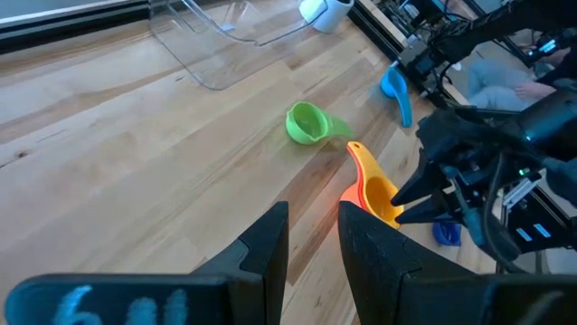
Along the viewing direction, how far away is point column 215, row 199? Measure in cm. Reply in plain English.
Measured from the camera, point column 215, row 199 is 35.2 cm away.
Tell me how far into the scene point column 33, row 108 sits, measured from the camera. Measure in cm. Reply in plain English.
Looking through the camera, point column 33, row 108 is about 30.2 cm away.
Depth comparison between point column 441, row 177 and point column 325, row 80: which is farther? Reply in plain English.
Depth comparison of point column 441, row 177 and point column 325, row 80: the farther is point column 325, row 80.
